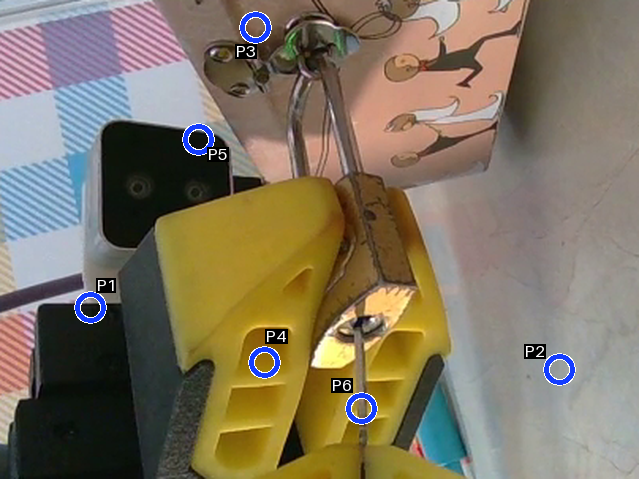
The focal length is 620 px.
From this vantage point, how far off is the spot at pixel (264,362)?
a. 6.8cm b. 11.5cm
b
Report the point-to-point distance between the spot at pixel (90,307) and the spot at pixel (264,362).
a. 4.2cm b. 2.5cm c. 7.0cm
c
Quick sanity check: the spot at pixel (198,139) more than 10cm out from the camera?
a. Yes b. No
a
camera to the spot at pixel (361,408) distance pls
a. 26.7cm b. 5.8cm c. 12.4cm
c
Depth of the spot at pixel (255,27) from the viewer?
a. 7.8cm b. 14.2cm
b
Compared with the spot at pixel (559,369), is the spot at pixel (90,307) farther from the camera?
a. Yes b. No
b
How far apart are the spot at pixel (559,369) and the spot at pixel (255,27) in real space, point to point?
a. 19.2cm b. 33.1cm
a
